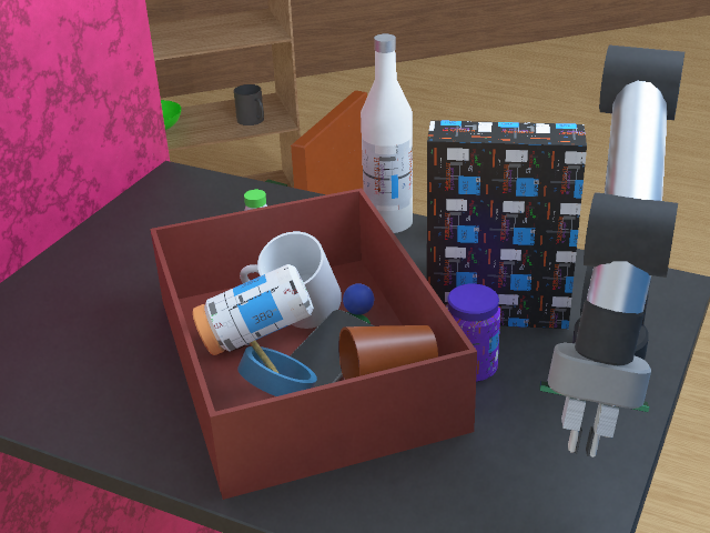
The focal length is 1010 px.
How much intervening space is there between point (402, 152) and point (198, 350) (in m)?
0.42

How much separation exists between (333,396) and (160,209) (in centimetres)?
67.6

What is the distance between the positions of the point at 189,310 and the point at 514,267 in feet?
1.48

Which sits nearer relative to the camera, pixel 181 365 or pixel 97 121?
pixel 181 365

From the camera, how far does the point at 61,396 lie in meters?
1.26

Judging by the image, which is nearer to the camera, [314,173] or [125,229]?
[125,229]

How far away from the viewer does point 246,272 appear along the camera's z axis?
1.30 meters

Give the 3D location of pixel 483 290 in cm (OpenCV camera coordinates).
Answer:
(15.7, 2.9, 123.0)

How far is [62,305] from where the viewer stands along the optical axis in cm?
142.8

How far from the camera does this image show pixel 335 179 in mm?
2934

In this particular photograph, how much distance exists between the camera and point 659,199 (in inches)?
37.56

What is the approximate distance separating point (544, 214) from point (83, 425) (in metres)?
0.62

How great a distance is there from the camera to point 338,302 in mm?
1340

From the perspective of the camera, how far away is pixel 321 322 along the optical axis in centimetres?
133.1

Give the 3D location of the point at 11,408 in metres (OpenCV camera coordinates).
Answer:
(-0.421, 0.174, 1.249)

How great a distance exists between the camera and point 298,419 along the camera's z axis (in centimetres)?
108.2

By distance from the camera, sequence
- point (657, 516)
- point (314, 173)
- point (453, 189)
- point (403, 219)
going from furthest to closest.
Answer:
point (314, 173) > point (657, 516) > point (403, 219) > point (453, 189)
